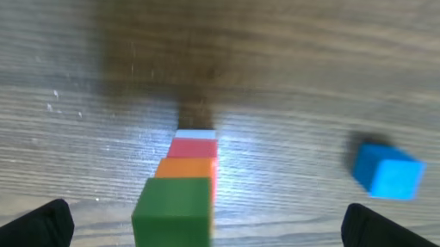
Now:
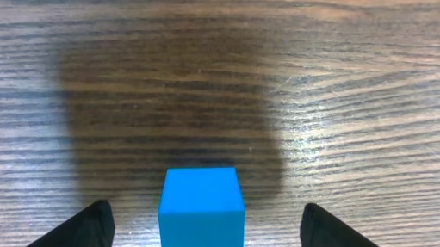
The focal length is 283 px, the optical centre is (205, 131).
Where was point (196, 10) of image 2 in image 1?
[403, 64]
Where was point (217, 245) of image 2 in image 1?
[404, 181]
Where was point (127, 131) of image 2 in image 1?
[348, 120]
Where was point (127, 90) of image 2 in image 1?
[356, 99]
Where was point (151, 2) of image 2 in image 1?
[383, 57]
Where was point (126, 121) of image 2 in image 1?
[349, 115]
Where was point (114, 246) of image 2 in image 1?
on the gripper
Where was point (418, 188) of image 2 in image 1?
out of view
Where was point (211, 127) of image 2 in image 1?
[391, 124]
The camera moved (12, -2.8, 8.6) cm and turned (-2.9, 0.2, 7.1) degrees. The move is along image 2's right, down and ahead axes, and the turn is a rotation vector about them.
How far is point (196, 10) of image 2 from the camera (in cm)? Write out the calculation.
Match in image 1: (403, 64)
Lens distortion: small
With the camera's turn undone = (403, 64) rotated by (2.9, -0.2, -7.1) degrees = (394, 25)
Shift in x = 394 - 196 = 198 px
Pixels from centre = 394 - 205 = 189 px
Depth = (focal length * move right - pixels from centre * move ahead) / shift = (283 * 12 - 189 * 8.6) / 198 = (3396 - 1625.4) / 198 = 1770.6 / 198 = 8.9 cm
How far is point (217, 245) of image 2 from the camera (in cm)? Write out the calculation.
Match in image 1: (404, 181)
Lens distortion: small
With the camera's turn undone = (404, 181) rotated by (2.9, -0.2, -7.1) degrees = (405, 142)
Shift in x = 405 - 217 = 188 px
Pixels from centre = 405 - 205 = 200 px
Depth = (focal length * move right - pixels from centre * move ahead) / shift = (283 * 12 - 200 * 8.6) / 188 = (3396 - 1720) / 188 = 1676 / 188 = 8.9 cm
